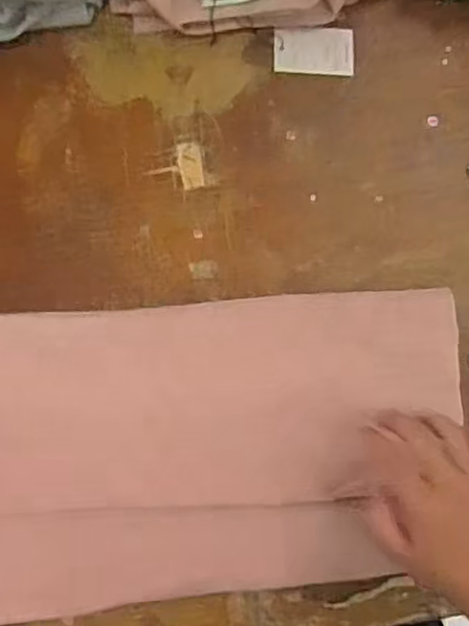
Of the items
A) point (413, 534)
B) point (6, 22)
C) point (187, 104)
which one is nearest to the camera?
point (413, 534)

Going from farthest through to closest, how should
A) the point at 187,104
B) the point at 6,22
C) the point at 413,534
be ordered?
the point at 187,104 > the point at 6,22 > the point at 413,534

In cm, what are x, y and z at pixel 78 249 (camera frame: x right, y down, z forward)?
(-14.2, -5.8, 57.9)

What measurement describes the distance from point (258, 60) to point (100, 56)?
0.500 feet

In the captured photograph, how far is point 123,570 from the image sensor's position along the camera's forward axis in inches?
21.52

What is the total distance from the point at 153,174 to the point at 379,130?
22.7cm

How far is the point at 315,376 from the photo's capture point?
0.566 m

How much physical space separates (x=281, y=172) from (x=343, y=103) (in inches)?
3.79

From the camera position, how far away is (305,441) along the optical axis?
0.571m

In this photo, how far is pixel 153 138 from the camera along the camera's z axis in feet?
1.955

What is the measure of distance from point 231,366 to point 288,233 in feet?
0.452

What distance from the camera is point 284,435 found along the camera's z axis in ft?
1.873

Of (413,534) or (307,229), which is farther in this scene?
(307,229)

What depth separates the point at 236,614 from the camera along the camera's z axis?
54.1cm

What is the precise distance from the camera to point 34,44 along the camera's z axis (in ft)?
1.965

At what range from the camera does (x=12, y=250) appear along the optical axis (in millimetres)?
575

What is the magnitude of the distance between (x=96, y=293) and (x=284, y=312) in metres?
0.172

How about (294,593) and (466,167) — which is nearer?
(294,593)

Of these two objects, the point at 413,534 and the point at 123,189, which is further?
the point at 123,189

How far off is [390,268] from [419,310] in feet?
0.216

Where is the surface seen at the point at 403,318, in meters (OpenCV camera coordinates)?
(0.149, 0.005, 0.553)

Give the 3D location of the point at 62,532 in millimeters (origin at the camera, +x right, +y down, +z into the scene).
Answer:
(-143, 183, 533)

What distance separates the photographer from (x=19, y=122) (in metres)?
0.589
